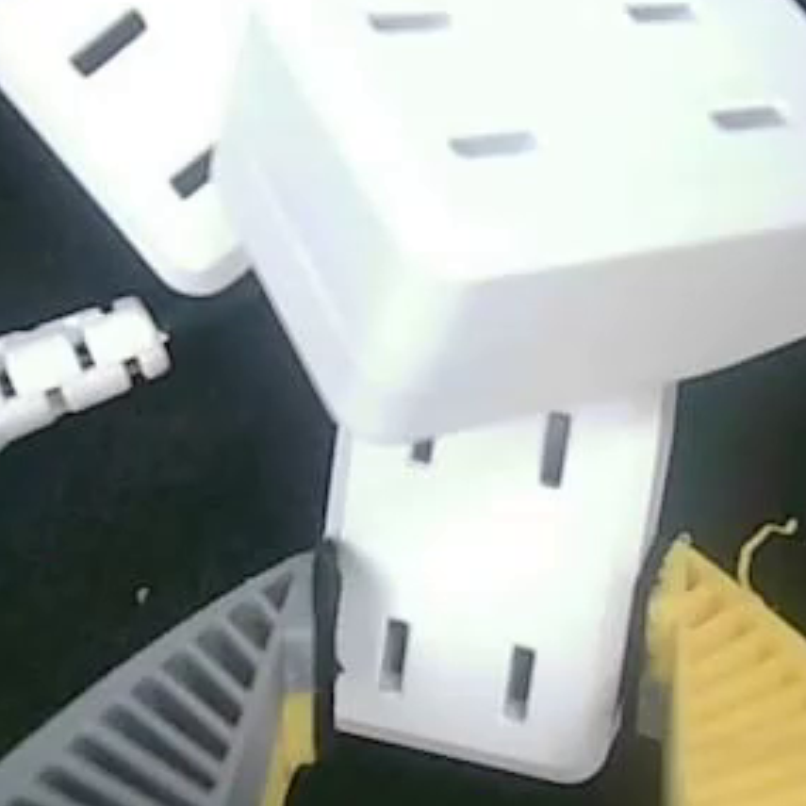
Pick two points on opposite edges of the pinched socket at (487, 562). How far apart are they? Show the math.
Physical size ≈ 3.3 cm
Edge pixels: (327, 532), (638, 590)
Apparent size = sqrt((638 - 327)^2 + (590 - 532)^2) = 316 px
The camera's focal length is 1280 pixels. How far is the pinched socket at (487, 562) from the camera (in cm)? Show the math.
Distance = focal length * physical size / apparent size = 1280 * 3.3 / 316 = 13.4 cm
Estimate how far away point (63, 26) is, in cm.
12.9
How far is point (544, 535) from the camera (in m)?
0.133
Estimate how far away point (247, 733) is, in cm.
10.5
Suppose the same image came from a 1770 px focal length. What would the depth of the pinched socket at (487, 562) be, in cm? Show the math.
Distance = focal length * physical size / apparent size = 1770 * 3.3 / 316 = 18.5 cm
